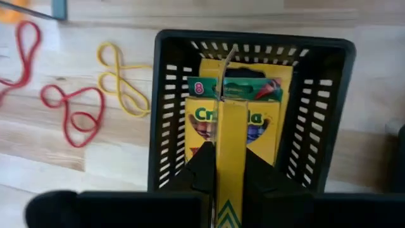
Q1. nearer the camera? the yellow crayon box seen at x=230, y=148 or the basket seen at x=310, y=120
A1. The yellow crayon box

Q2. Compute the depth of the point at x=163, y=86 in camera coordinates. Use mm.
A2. 139 millimetres

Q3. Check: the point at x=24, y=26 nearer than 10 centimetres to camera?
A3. No

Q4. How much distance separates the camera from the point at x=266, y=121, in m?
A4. 0.151 metres

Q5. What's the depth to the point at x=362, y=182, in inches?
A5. 6.4 inches

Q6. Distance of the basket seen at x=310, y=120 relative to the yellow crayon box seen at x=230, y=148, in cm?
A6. 9.0 centimetres

